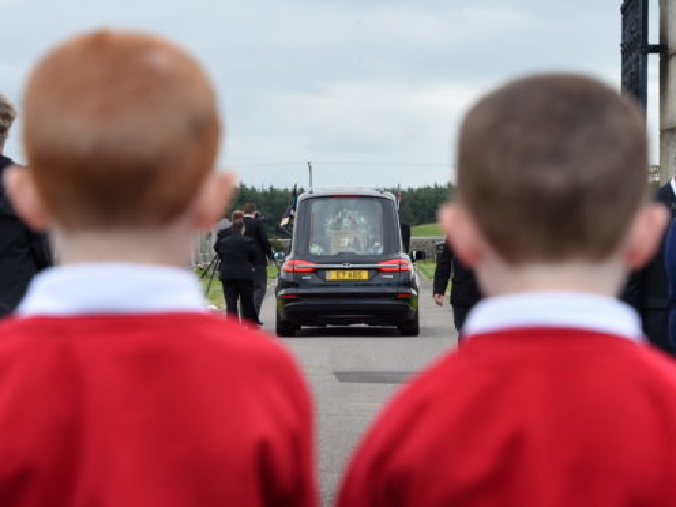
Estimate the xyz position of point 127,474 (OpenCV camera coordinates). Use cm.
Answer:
(-29, 30, 209)

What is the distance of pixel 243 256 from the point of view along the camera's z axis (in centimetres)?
2046

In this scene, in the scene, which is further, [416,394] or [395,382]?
[395,382]

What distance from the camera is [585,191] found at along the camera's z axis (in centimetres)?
206

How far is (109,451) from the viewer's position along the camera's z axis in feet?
6.89

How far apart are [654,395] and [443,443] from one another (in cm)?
30

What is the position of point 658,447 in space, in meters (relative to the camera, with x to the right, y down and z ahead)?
(0.43, 0.26, 2.07)

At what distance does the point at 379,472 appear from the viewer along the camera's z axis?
2.17 meters

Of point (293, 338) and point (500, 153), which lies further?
point (293, 338)

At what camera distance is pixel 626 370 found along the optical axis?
2099 millimetres

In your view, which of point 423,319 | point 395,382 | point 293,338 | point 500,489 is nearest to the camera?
point 500,489

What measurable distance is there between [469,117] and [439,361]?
1.15 ft

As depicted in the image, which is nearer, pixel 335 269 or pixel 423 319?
pixel 335 269

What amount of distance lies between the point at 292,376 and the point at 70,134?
1.55 ft

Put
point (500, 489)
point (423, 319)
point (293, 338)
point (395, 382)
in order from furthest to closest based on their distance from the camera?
point (423, 319) → point (293, 338) → point (395, 382) → point (500, 489)

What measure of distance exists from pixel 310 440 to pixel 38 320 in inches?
17.1

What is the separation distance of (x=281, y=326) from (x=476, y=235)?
722 inches

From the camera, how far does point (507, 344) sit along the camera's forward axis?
6.95 feet

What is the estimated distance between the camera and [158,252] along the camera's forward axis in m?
2.18

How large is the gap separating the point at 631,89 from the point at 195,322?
349 inches

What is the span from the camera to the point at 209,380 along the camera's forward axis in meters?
2.14

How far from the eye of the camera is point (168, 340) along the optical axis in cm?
213

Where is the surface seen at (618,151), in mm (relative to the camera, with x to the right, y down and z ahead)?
(382, -138, 2086)
